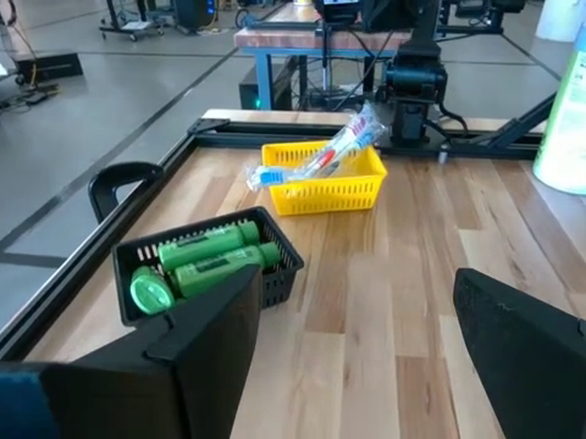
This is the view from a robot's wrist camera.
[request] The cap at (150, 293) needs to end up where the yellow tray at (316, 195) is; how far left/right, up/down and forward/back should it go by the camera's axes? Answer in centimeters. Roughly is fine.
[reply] 13 right / 9 up / 18 forward
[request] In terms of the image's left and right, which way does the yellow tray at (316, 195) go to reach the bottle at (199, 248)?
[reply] left
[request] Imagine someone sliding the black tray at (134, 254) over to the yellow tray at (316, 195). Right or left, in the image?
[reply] right
